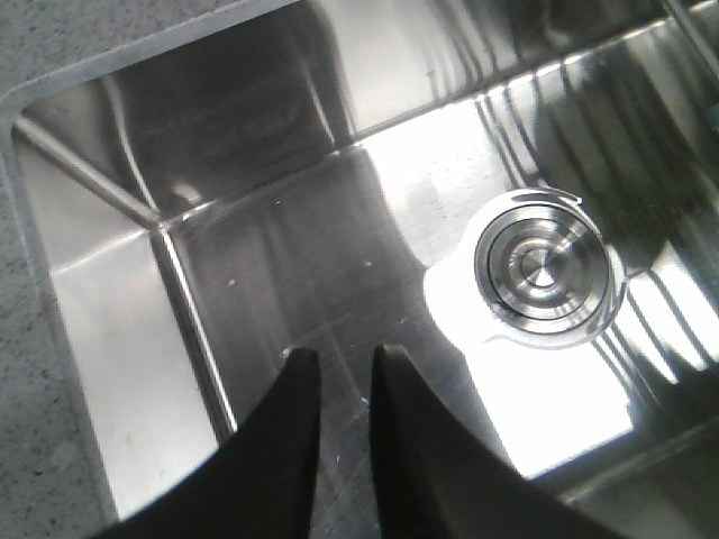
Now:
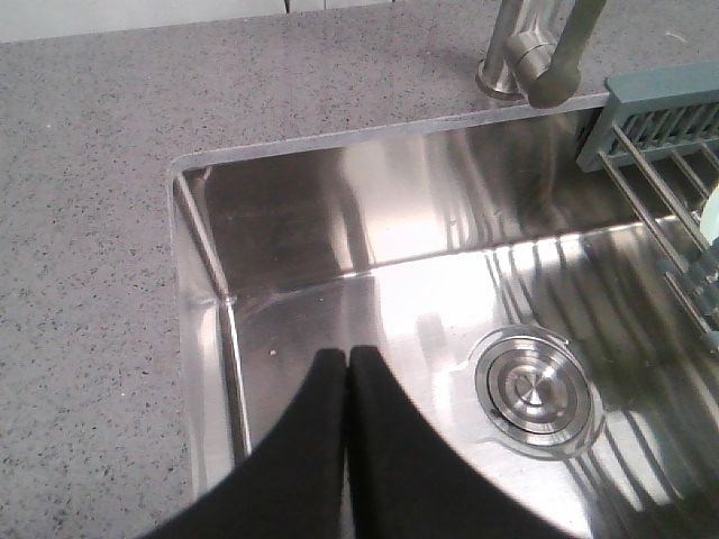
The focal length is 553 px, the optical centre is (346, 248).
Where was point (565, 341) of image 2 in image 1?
[578, 200]
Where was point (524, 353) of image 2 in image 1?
[529, 223]
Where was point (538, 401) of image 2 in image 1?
[550, 281]
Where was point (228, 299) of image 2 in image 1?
[162, 225]
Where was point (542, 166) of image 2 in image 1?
out of view
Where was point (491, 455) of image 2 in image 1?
[500, 356]
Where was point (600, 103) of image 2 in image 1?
out of view
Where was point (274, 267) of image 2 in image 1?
[208, 179]
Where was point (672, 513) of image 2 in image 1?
[708, 380]
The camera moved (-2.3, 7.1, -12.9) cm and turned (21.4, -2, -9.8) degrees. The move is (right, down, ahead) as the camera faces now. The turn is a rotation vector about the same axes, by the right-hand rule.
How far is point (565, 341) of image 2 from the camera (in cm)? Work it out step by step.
In image 1: (578, 200)
Lens distortion: small
Without the rotation = (578, 200) rotated by (-21.4, 2, 9.8) degrees = (601, 457)
Parallax in y = 457 - 341 = 116 px
Pixels from centre = 457 - 248 = 209 px
Depth = (focal length · move down - pixels from centre · move ahead) / parallax = (553 · 7.1 - 209 · (-12.9)) / 116 = (3926.3 - (-2696.1)) / 116 = 6622.4 / 116 = 57.1 cm
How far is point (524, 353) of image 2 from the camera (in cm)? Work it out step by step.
In image 1: (529, 223)
Lens distortion: small
Without the rotation = (529, 223) rotated by (-21.4, 2, 9.8) degrees = (547, 474)
Parallax in y = 474 - 353 = 121 px
Pixels from centre = 474 - 248 = 226 px
Depth = (focal length · move down - pixels from centre · move ahead) / parallax = (553 · 7.1 - 226 · (-12.9)) / 121 = (3926.3 - (-2915.4)) / 121 = 6841.7 / 121 = 56.5 cm
